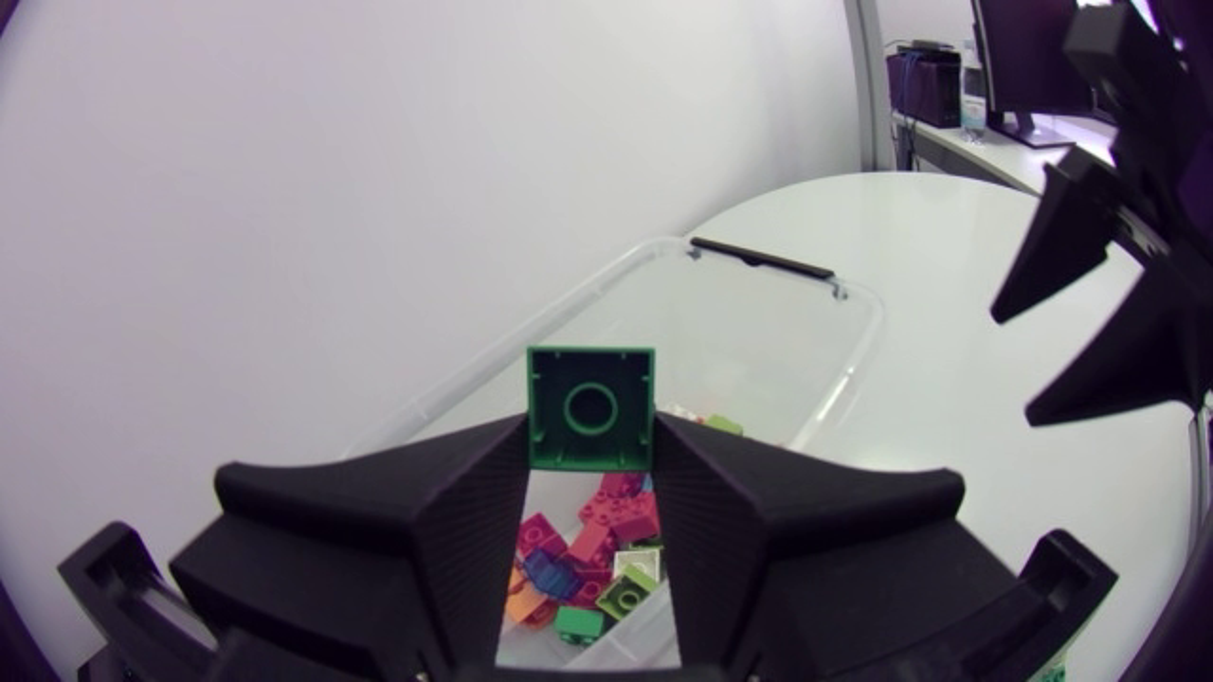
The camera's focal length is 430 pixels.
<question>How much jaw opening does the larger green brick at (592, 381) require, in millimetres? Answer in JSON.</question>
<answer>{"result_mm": 30}</answer>
